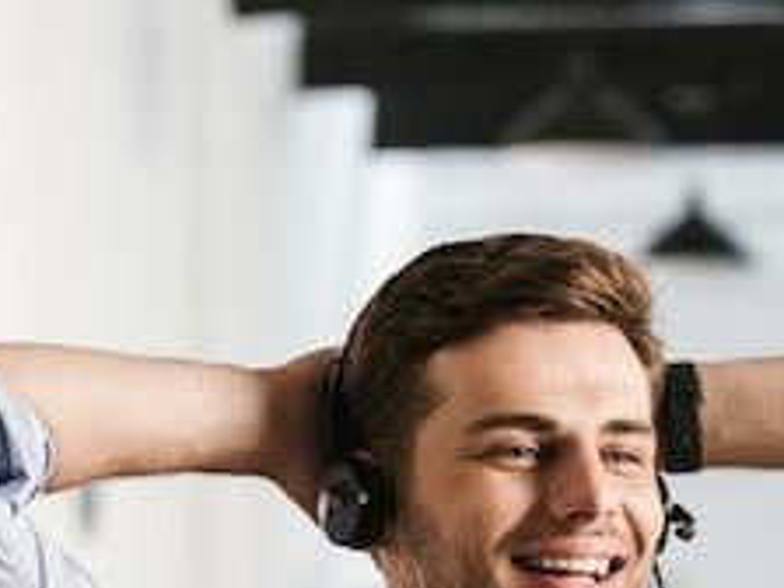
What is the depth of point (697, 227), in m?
9.180
